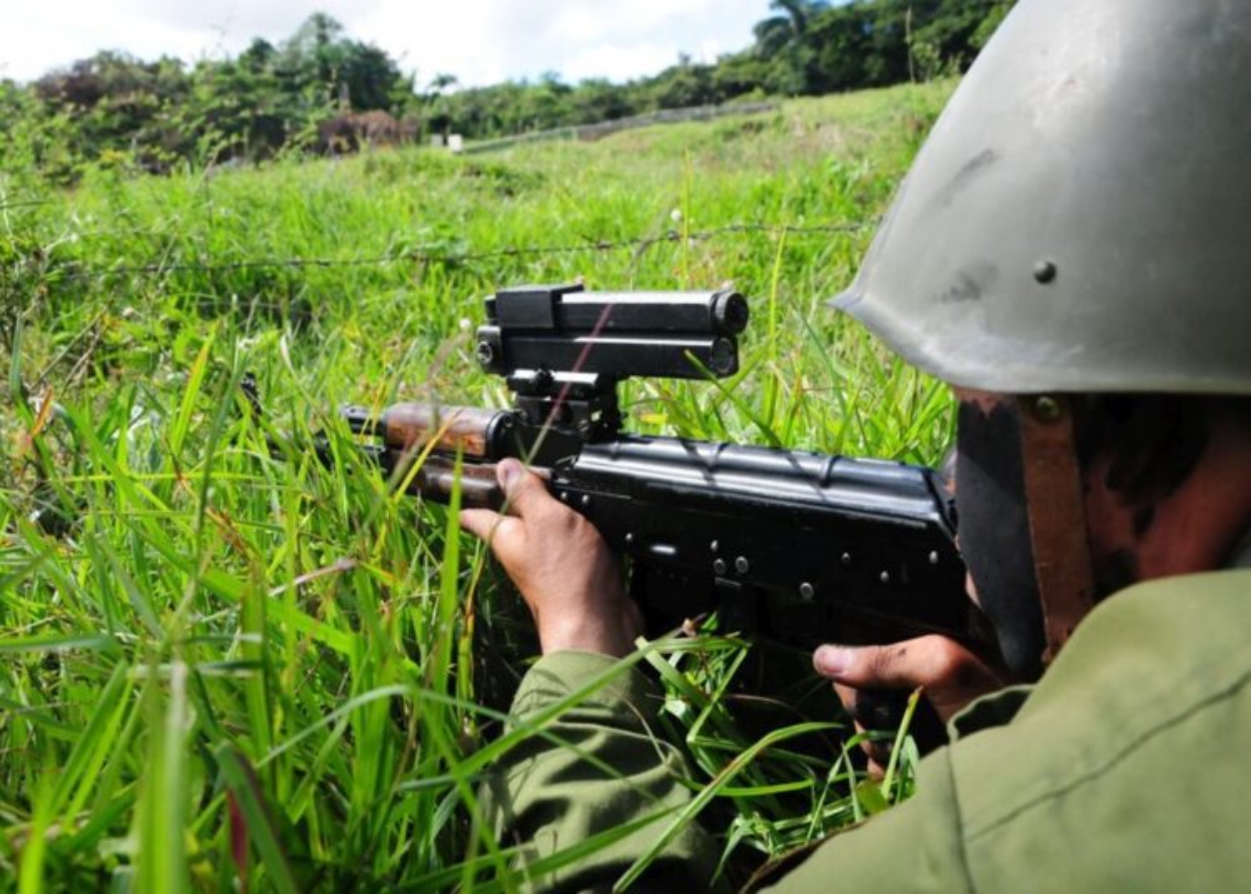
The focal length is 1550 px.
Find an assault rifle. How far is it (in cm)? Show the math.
Position in the image: (688, 491)
Edges: (342, 411), (973, 611)
Size in the image = √((973 − 342)² + (611 − 411)²) = 662 px
Physical size ≈ 40.0 cm
Depth = focal length × physical size ÷ size in the image = 1550 × 40.0 ÷ 662 = 93.7 cm
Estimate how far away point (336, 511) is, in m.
1.02
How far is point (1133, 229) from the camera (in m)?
0.72
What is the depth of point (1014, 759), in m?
0.61
